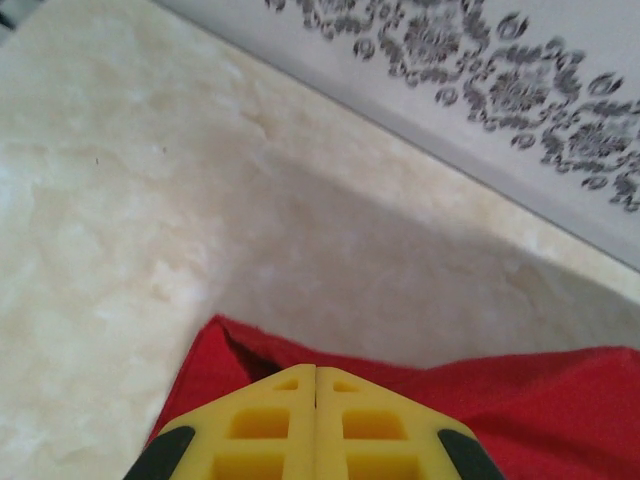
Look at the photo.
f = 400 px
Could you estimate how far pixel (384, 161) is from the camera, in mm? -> 271 millimetres
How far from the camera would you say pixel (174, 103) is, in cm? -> 24.0 centimetres
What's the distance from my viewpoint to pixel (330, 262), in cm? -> 23.9 centimetres
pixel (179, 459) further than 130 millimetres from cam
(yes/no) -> no
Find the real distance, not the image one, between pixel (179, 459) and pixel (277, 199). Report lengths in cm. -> 19.4 centimetres
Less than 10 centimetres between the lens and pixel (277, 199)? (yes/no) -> no
